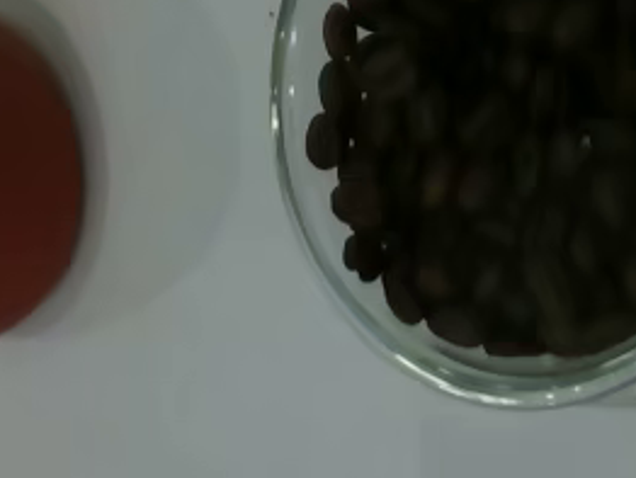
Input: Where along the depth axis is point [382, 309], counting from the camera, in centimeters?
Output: 23.0 centimeters
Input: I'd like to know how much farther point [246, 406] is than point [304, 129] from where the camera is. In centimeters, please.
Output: 11.9 centimeters
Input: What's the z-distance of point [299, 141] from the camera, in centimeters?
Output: 23.6 centimeters
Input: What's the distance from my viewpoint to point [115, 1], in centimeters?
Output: 37.8 centimeters
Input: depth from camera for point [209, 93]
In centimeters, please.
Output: 35.8 centimeters
